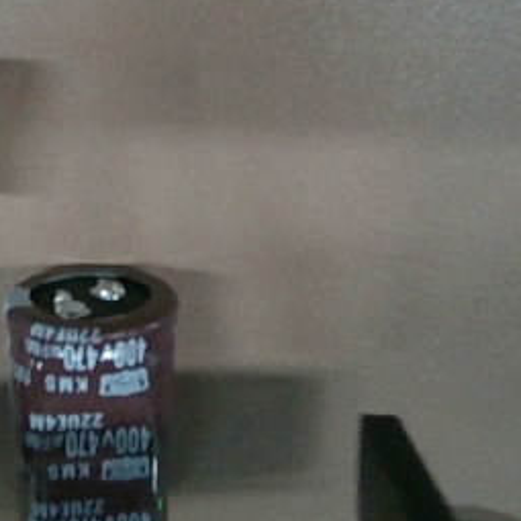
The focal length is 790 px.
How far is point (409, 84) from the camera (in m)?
0.15
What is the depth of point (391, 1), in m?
0.14
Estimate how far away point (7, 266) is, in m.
0.15
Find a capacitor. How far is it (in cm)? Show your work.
Pixel: (88, 325)
Endpoints: (21, 454), (166, 454)
Apparent span = 166 - 21 = 145 px
Physical span ~ 2.4 cm
Distance from the camera = focal length * physical span / apparent span = 790 * 2.4 / 145 = 13.1 cm
